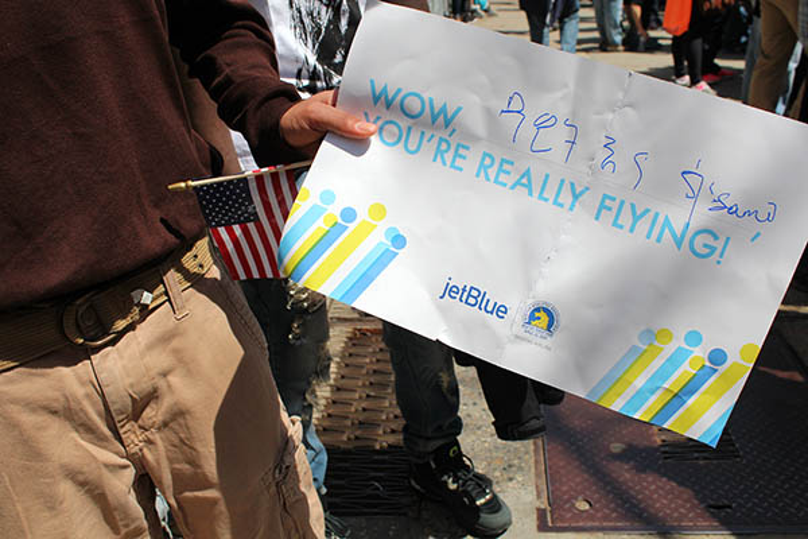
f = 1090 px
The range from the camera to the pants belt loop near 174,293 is 1146 mm.
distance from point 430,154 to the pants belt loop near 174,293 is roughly 306 mm
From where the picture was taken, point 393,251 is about 1096 mm away.
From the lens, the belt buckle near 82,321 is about 1079 mm away.
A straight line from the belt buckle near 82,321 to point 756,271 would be 654 mm long.
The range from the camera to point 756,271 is 1032 mm.
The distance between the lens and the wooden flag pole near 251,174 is 1175 mm.
